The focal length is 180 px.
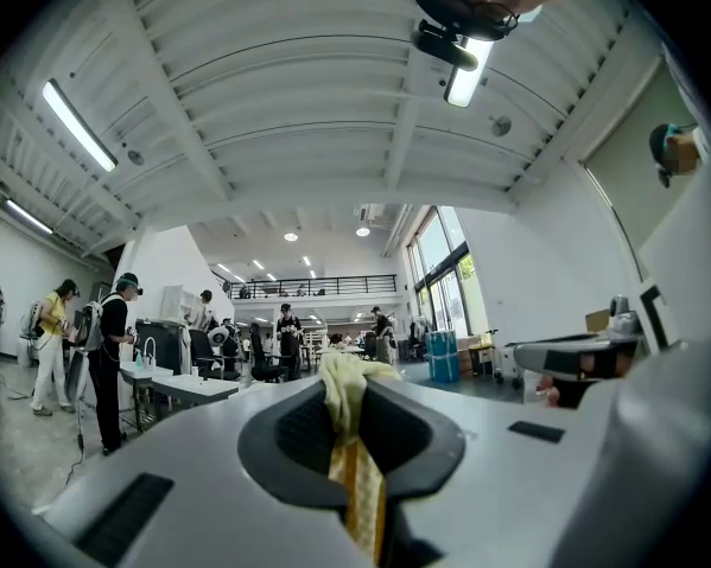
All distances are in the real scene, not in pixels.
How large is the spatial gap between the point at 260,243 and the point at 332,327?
4904 mm

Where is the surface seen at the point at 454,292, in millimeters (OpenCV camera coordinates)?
(2712, 224, 4627)

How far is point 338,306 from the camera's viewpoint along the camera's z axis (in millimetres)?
7659

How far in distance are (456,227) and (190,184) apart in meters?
5.43

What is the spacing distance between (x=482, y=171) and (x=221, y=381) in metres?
3.87

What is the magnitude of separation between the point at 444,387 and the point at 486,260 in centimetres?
239.0

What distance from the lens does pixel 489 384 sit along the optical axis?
2089mm

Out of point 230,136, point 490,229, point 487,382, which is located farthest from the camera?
point 490,229

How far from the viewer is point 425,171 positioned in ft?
6.30

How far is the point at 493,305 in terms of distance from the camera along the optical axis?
9.331 feet

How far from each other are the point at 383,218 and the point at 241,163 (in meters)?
6.05

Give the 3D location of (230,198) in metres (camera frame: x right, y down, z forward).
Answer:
(-1.522, -1.064, 1.811)

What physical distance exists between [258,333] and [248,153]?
2417 millimetres

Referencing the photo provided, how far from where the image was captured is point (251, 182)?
5.940 ft

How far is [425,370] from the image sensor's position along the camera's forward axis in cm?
402.8

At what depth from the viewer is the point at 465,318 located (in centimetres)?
404.8

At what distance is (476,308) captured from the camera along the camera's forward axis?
3779 mm

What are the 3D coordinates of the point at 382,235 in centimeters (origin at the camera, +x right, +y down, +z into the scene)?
(124.9, -221.7, 799.6)

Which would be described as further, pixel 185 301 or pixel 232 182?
pixel 185 301

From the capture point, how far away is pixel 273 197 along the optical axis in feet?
6.10

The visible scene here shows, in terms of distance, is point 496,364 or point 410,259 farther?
point 410,259

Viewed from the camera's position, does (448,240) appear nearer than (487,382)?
No

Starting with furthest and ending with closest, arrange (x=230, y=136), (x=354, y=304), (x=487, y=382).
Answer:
(x=354, y=304), (x=487, y=382), (x=230, y=136)
